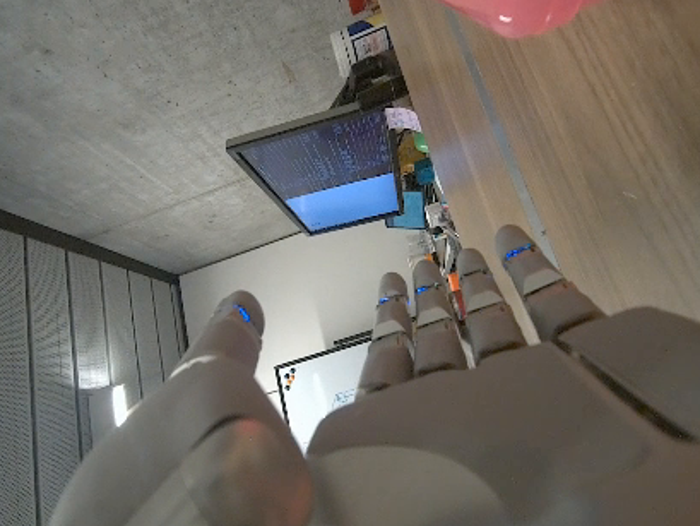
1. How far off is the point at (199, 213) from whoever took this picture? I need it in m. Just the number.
1.95
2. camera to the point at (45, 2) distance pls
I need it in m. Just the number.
0.91
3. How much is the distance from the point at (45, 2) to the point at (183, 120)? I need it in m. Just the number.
0.49
